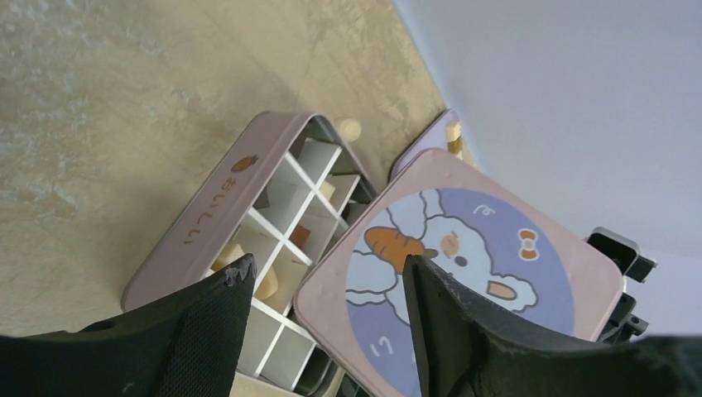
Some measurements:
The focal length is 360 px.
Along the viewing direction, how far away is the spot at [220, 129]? 25.6 cm
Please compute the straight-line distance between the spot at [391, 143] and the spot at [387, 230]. 21.1 cm
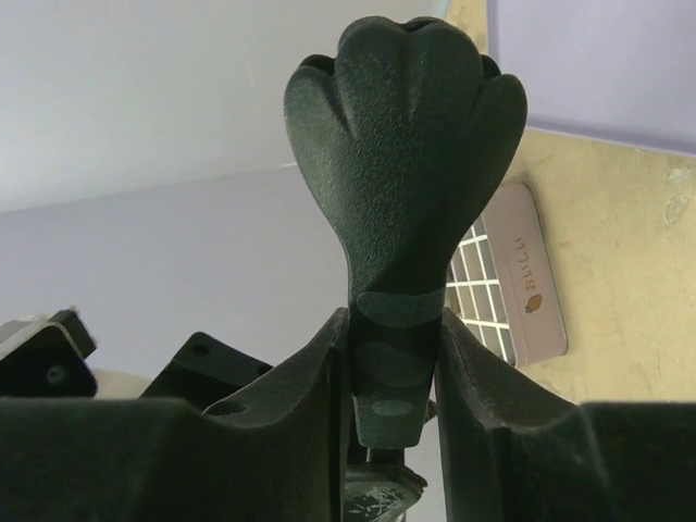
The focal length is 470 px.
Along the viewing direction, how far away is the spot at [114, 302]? 81.5 cm
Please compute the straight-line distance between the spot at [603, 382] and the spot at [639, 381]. 5.2 cm
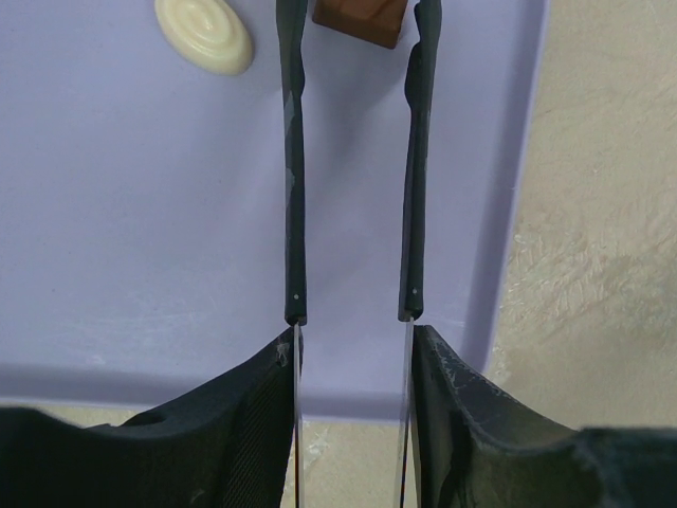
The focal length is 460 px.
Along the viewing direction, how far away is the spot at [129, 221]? 19.0 cm
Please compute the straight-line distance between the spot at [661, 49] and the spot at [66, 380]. 30.8 cm
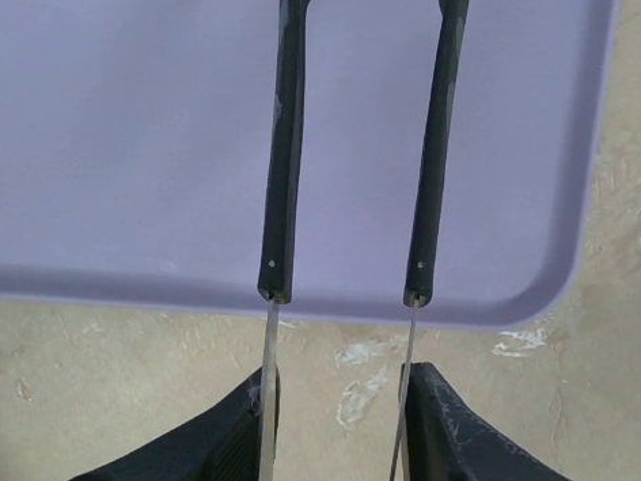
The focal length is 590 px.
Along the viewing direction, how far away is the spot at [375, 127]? 23.3 cm
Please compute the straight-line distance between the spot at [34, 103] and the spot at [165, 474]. 19.0 cm
